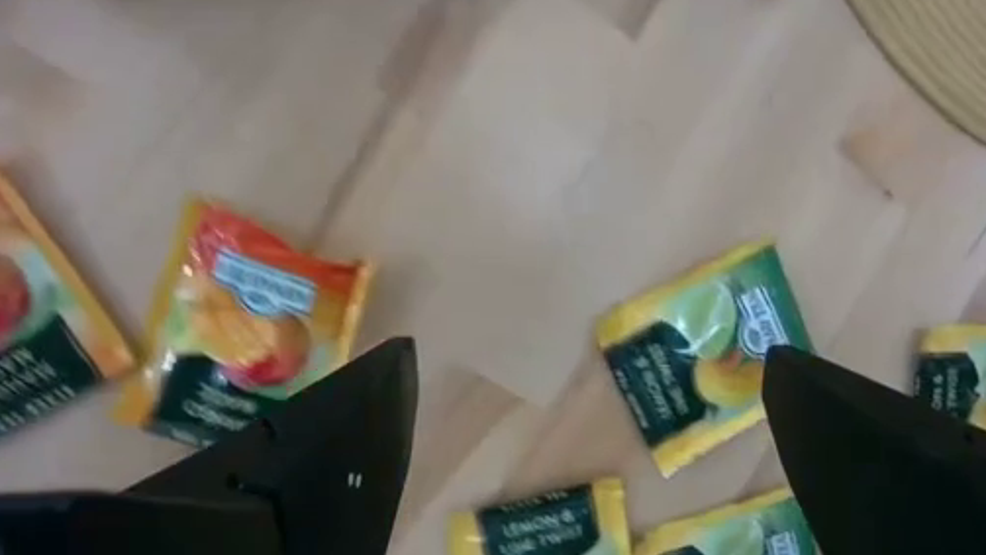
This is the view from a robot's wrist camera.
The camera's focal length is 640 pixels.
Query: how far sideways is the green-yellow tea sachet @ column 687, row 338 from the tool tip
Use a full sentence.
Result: Lining my fingers up with the green-yellow tea sachet @ column 687, row 338 takes a sideways move of 4.3 centimetres to the right.
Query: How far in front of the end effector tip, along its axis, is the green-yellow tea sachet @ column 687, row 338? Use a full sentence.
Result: Looking down the gripper's axis, the fingertips are behind the green-yellow tea sachet @ column 687, row 338 by 11.4 centimetres.
